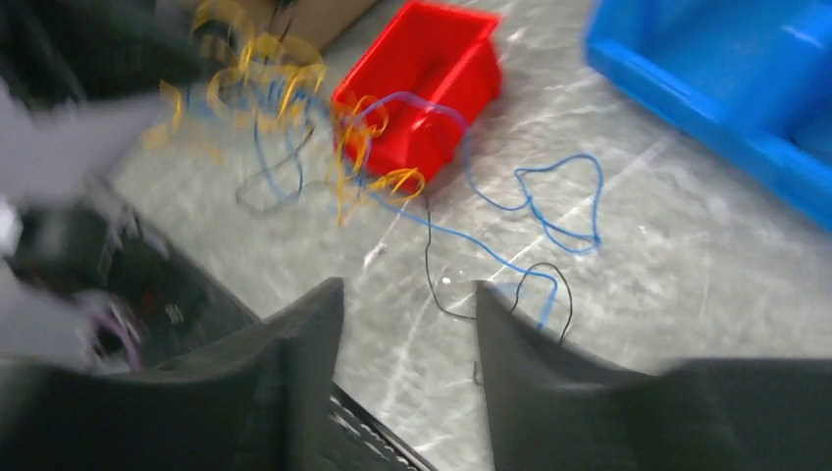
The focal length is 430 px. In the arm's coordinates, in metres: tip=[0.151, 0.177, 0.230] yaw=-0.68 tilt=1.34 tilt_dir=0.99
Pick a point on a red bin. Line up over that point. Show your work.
Red bin: pixel (429, 58)
Spot straight below the gripper: (524, 372)
Error right in the picture: about -0.074 m
Error up in the picture: about 0.357 m
Picture right, in the arm's axes = (cos(yaw), sin(yaw)) = (cos(-0.68), sin(-0.68)) = (0.778, -0.629)
Picture up, in the arm's axes = (-sin(yaw), cos(yaw)) = (0.629, 0.778)
Move = error right * picture right + error up * picture up = -0.074 * (0.778, -0.629) + 0.357 * (0.629, 0.778) = (0.167, 0.324) m
Goal = tip + move = (0.151, 0.177) + (0.167, 0.324) = (0.318, 0.501) m
Distance to move = sqrt(0.167^2 + 0.324^2) = 0.365 m
Already lined up (within 0.02 m)? 0.365 >= 0.02, so no
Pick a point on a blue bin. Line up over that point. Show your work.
Blue bin: pixel (720, 61)
Spot straight below the gripper: (524, 372)
Error right in the picture: about 0.201 m
Error up in the picture: about 0.256 m
Picture right, in the arm's axes = (cos(yaw), sin(yaw)) = (cos(-0.68), sin(-0.68)) = (0.778, -0.629)
Picture up, in the arm's axes = (-sin(yaw), cos(yaw)) = (0.629, 0.778)
Move = error right * picture right + error up * picture up = 0.201 * (0.778, -0.629) + 0.256 * (0.629, 0.778) = (0.317, 0.073) m
Goal = tip + move = (0.151, 0.177) + (0.317, 0.073) = (0.468, 0.250) m
Distance to move = sqrt(0.317^2 + 0.073^2) = 0.325 m
Already lined up (within 0.02 m)? 0.325 >= 0.02, so no
